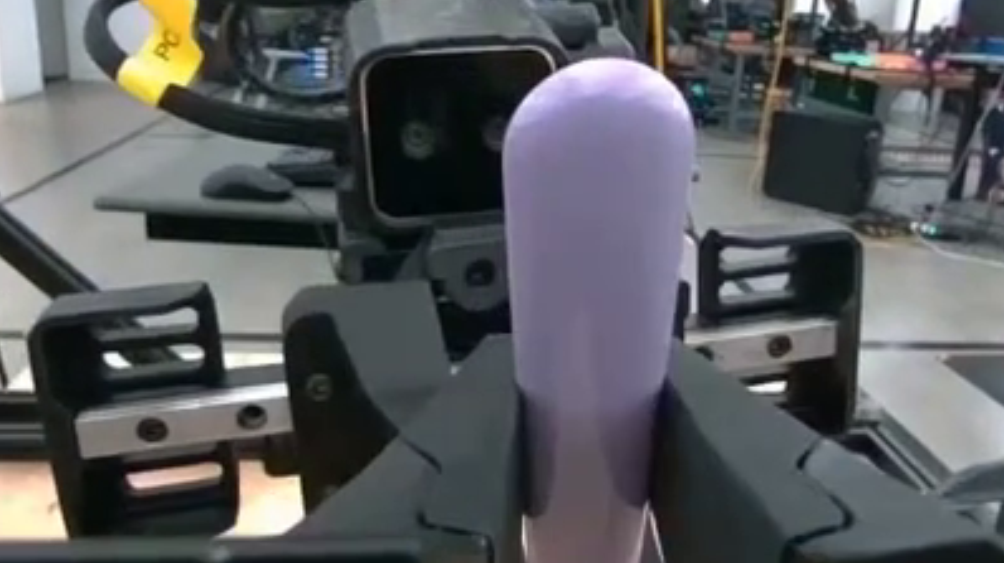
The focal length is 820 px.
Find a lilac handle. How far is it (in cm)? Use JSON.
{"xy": [604, 135], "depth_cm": 7.5}
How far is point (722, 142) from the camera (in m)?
6.123
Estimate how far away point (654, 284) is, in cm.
8.3
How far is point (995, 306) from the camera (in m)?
3.577
